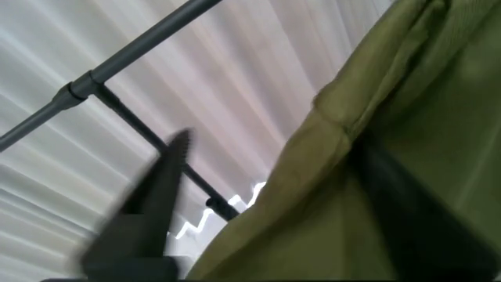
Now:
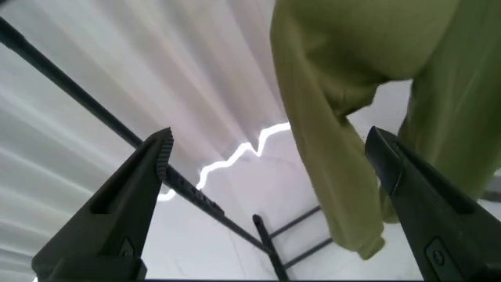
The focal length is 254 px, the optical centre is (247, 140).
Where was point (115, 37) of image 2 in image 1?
[187, 69]
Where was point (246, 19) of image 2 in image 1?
[306, 50]
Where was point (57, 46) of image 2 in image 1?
[143, 77]
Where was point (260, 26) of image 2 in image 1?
[320, 56]
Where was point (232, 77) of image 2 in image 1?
[289, 104]
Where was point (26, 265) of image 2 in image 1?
hidden
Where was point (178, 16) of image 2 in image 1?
[242, 49]
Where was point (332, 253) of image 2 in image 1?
out of view
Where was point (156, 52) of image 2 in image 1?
[220, 81]
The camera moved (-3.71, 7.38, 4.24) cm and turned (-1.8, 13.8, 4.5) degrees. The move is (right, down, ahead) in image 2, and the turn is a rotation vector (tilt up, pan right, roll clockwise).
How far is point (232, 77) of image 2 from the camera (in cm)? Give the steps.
In image 1: (289, 104)
Lens distortion: small
Corrected for the turn = (289, 104) rotated by (1.8, -13.8, -4.5) degrees = (224, 95)
Shift in y = 95 - 77 = 18 px
Pixels from centre = 95 - 140 = -45 px
Depth = (focal length · move down - pixels from centre · move ahead) / shift = (254 · 7.38 - (-45) · 4.24) / 18 = (1874.52 - (-190.8)) / 18 = 2065.32 / 18 = 114.7 cm
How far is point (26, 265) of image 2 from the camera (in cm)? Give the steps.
In image 1: hidden, so can't triangulate
Depth ≈ 134.6 cm
